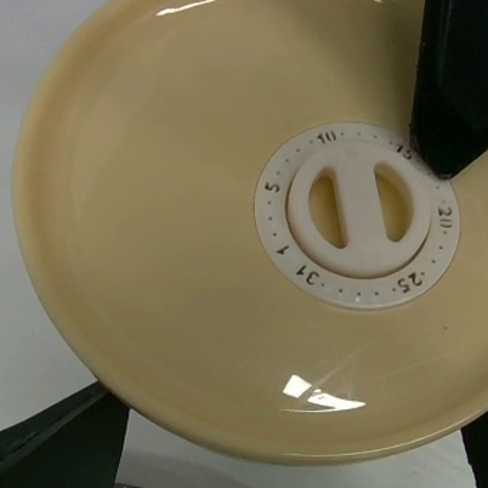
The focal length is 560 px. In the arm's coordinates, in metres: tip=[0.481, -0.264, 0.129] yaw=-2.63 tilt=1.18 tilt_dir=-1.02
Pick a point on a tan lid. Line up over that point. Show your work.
Tan lid: pixel (181, 95)
Going straight down, the gripper lands at: (288, 390)
Gap right in the image ≈ -0.016 m
Gap up in the image ≈ 0.053 m
Image right, in the arm's axes = (cos(yaw), sin(yaw)) = (cos(-2.63), sin(-2.63)) = (-0.872, -0.490)
Image up, in the arm's axes = (-sin(yaw), cos(yaw)) = (0.490, -0.872)
Move = gap right × image right + gap up × image up = -0.016 × (-0.872, -0.490) + 0.053 × (0.490, -0.872) = (0.040, -0.038) m
Goal = tip + move = (0.481, -0.264) + (0.040, -0.038) = (0.521, -0.302) m
Distance to move = √(0.040² + (-0.038)²) = 0.055 m
Lined up already (within 0.02 m)? 0.055 ≥ 0.02, so no
